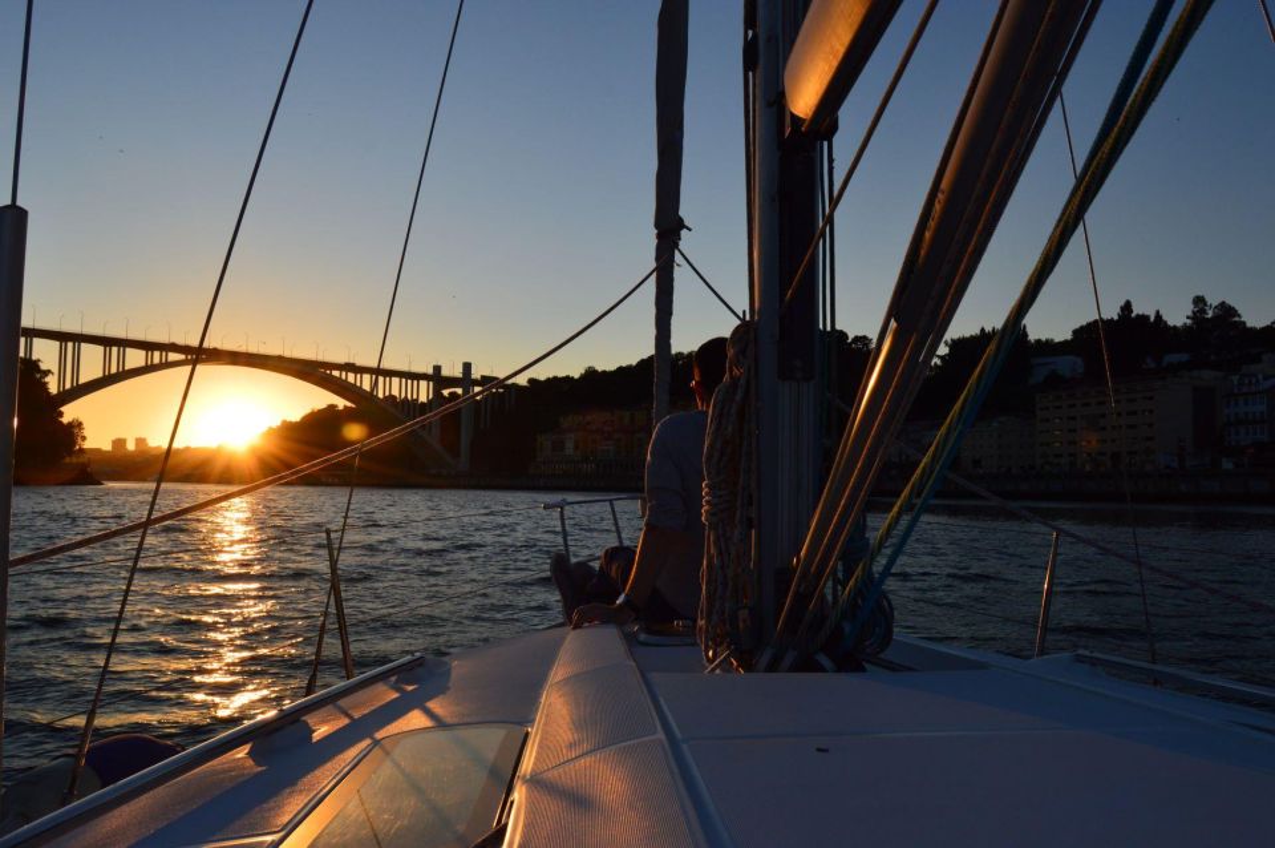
**Grasp planning: width of the coiled rope at (729, 508)? Tell me briefly.**
0.11 m wide.

**What's the real length of the coiled rope at (729, 508), longest dimension? Tell me briefly.**
Approximately 0.84 m.

**Can you estimate how wide the seated person at (660, 529) actually is? Tell me briefly.**
Probably around 0.41 m.

